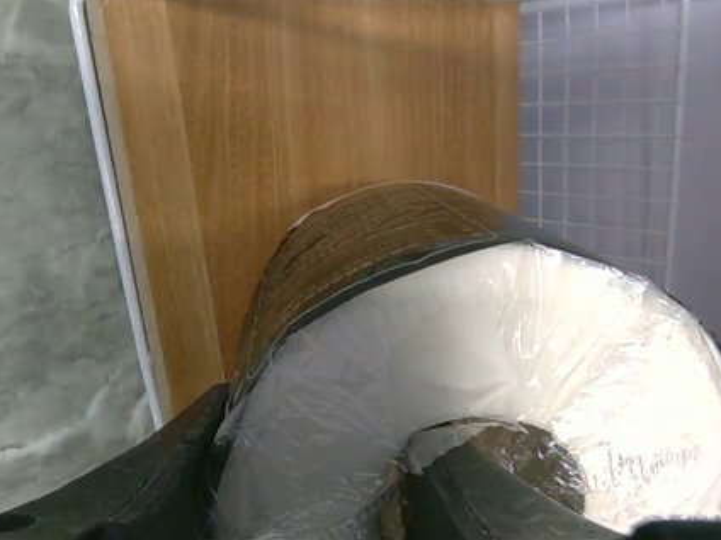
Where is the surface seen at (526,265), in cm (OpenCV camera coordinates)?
(2.7, -0.1, 10.9)

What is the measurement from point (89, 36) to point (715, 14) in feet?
0.796

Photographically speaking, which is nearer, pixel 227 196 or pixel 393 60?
pixel 227 196

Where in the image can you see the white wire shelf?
(293, 104)

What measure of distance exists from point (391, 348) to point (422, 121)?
17.4 cm

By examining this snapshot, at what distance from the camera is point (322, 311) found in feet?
0.359

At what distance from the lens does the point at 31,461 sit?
19.0 centimetres

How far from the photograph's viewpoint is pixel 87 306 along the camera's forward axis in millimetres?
196

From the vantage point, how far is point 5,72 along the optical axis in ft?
0.569

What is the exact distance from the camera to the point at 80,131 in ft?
0.618

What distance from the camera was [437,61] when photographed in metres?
0.268

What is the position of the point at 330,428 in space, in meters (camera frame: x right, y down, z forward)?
(-0.005, 0.026, 0.110)

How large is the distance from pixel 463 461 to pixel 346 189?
0.519 ft

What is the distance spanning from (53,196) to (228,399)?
94mm

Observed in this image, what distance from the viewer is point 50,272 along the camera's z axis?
18.7 cm

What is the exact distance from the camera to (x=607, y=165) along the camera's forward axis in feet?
0.981

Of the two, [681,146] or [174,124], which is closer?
[174,124]

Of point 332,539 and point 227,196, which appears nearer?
point 332,539
